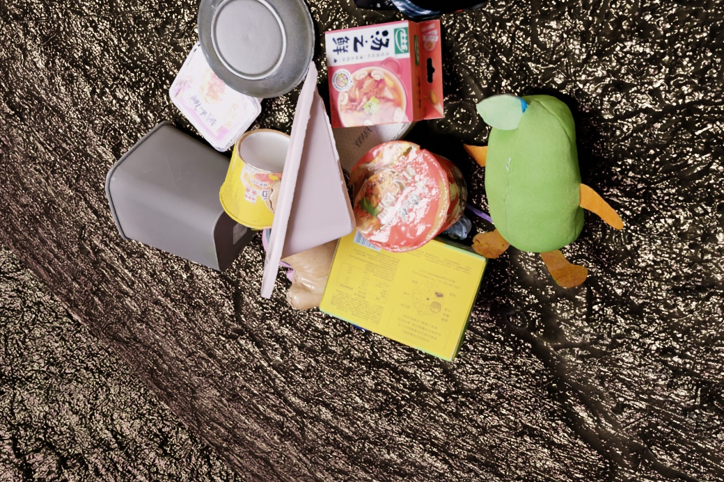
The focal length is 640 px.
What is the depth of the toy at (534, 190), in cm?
73.8
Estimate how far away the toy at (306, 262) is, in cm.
101.0
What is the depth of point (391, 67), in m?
0.72
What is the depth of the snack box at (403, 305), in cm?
92.8
